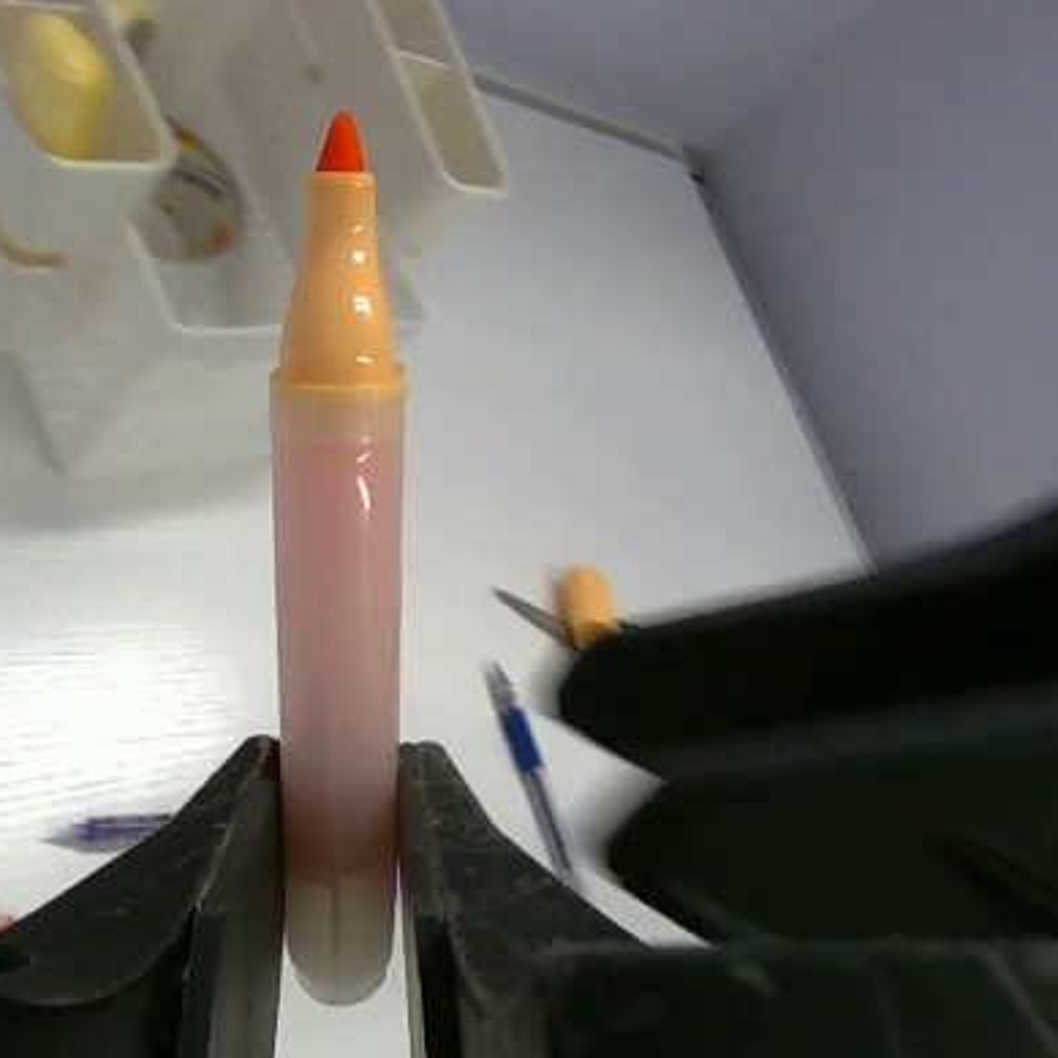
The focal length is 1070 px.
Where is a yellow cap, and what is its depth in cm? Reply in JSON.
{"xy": [61, 82], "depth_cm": 27.7}
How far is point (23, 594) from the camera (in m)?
0.378
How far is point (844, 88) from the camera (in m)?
0.827
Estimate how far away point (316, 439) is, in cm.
10.7
